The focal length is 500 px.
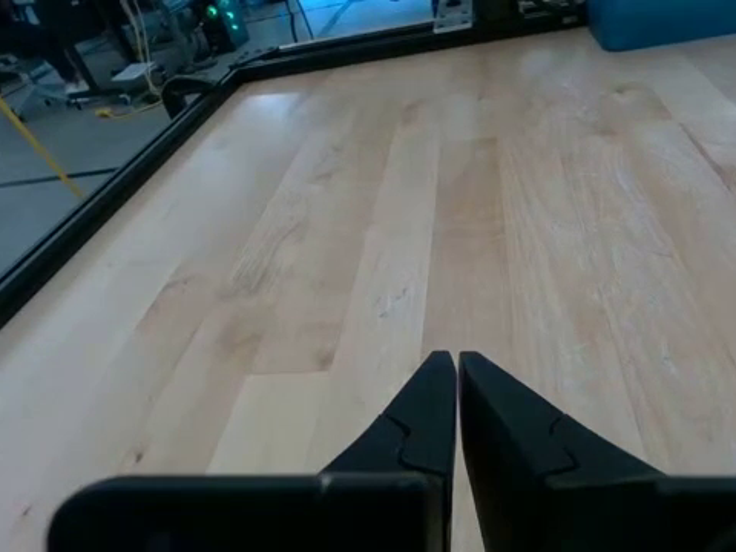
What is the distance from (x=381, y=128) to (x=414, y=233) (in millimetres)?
194

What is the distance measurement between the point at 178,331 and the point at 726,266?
12.49 inches

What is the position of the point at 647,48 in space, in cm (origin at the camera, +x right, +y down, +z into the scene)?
(29.6, -24.1, 50.3)

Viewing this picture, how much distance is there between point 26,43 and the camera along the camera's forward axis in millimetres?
4085

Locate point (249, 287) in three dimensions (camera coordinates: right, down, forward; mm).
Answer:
(-78, 8, 336)

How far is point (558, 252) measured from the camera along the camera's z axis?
28.9 cm

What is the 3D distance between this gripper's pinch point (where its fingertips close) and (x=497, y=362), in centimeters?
13.9

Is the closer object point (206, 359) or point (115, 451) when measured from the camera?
point (115, 451)

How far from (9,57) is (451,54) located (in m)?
5.051

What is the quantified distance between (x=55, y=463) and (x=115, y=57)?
489.9 centimetres

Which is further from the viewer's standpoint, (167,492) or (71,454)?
(71,454)

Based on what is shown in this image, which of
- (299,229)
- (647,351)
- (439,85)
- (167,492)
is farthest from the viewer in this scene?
(439,85)

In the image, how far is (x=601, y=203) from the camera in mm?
314

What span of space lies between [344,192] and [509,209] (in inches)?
5.42

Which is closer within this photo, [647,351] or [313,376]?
[647,351]

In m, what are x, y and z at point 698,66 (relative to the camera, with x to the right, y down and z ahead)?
(0.310, -0.197, 0.441)

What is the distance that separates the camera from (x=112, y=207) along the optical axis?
0.479 metres

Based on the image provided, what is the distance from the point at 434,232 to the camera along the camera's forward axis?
0.334 metres

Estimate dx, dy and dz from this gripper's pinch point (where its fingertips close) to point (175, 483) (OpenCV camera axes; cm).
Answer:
(-3.2, -0.5, -7.2)

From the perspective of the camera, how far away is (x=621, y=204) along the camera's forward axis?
0.309 meters

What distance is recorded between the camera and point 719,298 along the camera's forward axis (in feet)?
0.765

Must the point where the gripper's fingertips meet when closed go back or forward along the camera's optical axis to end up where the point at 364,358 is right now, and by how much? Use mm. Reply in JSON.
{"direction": "forward", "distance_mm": 154}

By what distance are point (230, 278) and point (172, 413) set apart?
0.359ft

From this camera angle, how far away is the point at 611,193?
1.051 ft

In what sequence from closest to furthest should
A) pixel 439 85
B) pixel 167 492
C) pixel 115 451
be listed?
pixel 167 492 → pixel 115 451 → pixel 439 85

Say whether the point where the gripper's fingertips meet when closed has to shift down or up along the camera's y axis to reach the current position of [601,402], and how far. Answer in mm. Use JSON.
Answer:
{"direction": "down", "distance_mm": 35}

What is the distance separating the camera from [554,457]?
6.0cm
